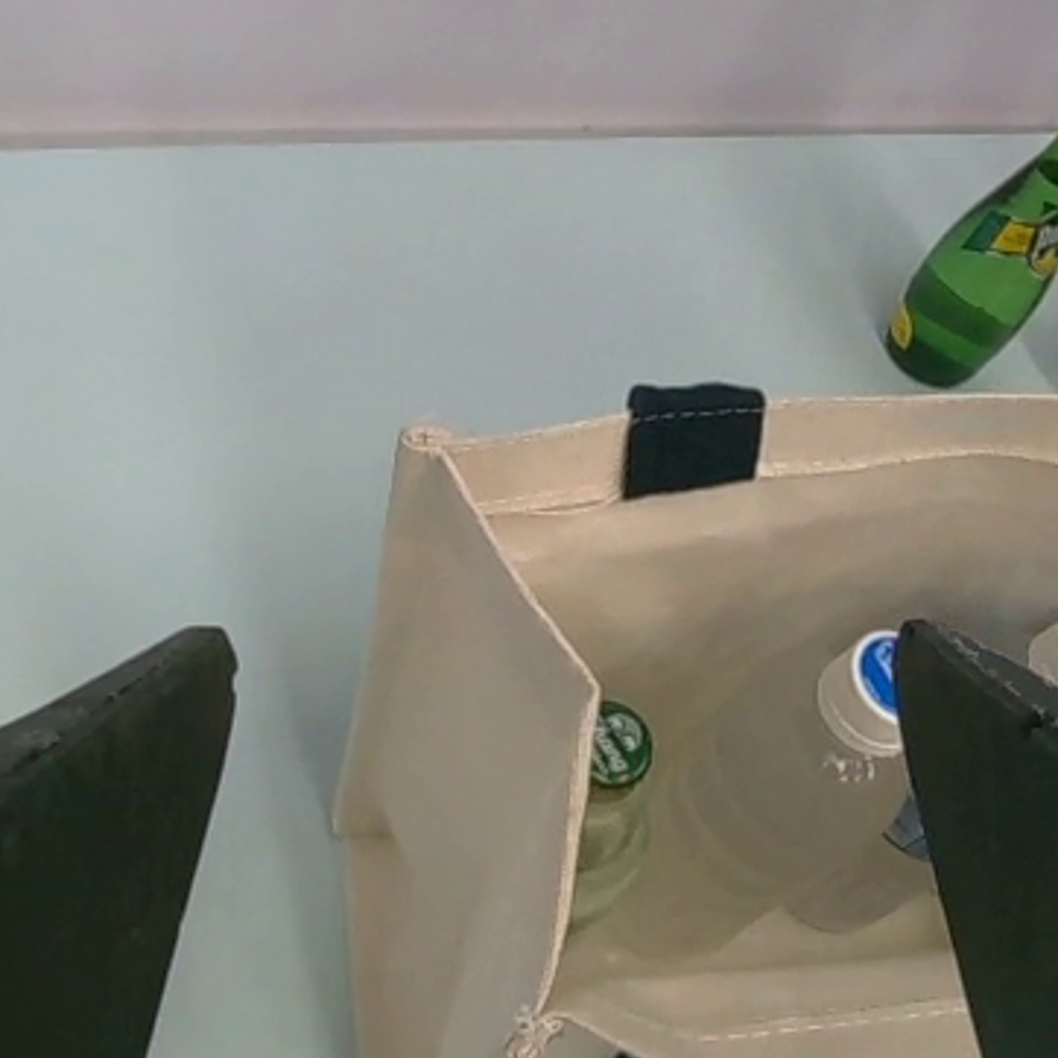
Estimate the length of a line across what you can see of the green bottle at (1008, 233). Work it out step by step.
Physical span ≈ 5.6 cm
Opposite edges: (979, 206), (1054, 275)
Span in pixels = sqrt((1054 - 979)^2 + (275 - 206)^2) = 102 px
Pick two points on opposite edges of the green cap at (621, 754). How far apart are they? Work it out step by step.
Physical span ≈ 2.3 cm
Opposite edges: (621, 705), (621, 787)
Span in pixels = 787 - 705 = 82 px
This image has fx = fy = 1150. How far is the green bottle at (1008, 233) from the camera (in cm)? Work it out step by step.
Distance = focal length * physical span / span in pixels = 1150 * 5.6 / 102 = 63.1 cm
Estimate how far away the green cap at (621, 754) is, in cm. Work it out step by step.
Distance = focal length * physical span / span in pixels = 1150 * 2.3 / 82 = 32.3 cm
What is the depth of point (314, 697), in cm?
48.5
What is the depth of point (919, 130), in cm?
87.8
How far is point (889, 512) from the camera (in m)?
0.346
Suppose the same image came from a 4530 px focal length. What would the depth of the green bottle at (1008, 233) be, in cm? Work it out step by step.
Distance = focal length * physical span / span in pixels = 4530 * 5.6 / 102 = 248.7 cm
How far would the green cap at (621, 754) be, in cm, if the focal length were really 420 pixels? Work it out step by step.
Distance = focal length * physical span / span in pixels = 420 * 2.3 / 82 = 11.8 cm
